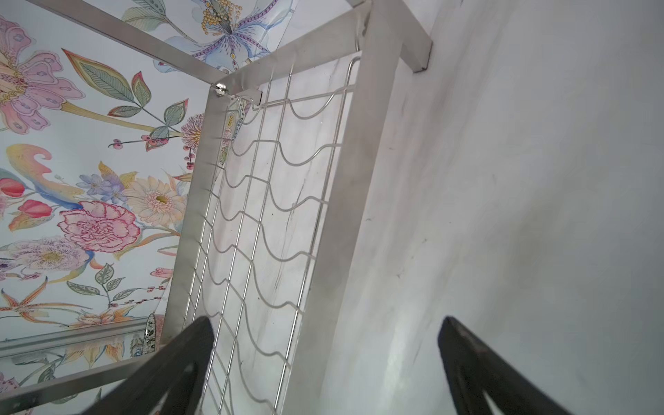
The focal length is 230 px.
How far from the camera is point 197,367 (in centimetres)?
8.4

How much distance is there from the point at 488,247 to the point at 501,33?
0.379 ft

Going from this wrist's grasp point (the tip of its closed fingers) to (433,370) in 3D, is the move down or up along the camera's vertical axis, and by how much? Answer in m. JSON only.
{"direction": "down", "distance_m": 0.047}

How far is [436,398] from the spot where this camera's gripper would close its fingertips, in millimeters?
99

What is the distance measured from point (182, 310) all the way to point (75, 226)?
0.330m

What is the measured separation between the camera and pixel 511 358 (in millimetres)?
114

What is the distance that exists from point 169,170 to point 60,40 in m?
0.225

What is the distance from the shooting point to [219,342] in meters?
0.351

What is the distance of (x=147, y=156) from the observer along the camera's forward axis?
438mm

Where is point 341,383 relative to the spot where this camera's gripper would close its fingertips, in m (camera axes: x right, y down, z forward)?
(0.016, 0.089, 0.090)

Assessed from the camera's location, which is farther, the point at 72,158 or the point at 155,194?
the point at 155,194

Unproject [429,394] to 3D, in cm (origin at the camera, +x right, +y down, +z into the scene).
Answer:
(6.3, 11.1, 13.8)

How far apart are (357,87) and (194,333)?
12.3 centimetres

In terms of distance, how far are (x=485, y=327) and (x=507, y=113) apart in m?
0.109

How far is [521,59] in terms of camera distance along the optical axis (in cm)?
12.6

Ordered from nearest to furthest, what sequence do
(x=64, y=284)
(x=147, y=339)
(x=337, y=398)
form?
(x=337, y=398), (x=147, y=339), (x=64, y=284)

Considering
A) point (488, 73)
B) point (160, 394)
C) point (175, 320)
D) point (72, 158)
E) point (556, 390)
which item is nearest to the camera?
point (160, 394)

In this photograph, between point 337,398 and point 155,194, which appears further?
point 155,194

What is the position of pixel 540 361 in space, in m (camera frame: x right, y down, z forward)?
(0.100, 0.072, 0.107)

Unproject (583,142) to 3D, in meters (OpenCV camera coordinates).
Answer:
(0.119, -0.023, 0.105)

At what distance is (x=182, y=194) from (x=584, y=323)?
0.603 m

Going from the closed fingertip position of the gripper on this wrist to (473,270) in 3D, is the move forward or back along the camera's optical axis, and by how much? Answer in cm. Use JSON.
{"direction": "forward", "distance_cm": 3.5}

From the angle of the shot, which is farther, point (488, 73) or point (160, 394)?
point (488, 73)

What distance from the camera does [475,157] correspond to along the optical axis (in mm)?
136

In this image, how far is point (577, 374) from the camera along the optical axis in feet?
0.323

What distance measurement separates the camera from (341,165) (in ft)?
0.399

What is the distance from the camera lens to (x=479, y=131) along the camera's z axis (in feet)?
0.446
